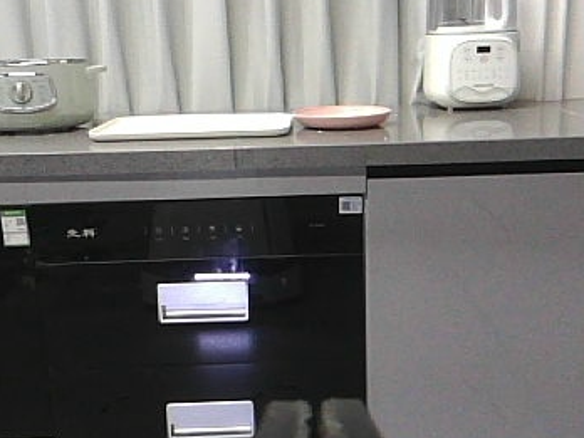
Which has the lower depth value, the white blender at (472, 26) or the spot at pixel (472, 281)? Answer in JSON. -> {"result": "spot at pixel (472, 281)"}
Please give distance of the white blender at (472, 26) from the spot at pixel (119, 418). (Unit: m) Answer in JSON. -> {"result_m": 1.1}
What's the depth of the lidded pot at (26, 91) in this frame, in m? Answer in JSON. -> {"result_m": 1.6}
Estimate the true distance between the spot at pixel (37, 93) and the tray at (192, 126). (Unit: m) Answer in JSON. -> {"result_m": 0.3}
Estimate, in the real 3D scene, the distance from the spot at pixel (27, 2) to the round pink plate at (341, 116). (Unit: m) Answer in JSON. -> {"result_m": 0.9}
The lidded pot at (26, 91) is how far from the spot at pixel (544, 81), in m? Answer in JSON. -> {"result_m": 1.2}
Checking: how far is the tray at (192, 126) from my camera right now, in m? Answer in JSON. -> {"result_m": 1.7}
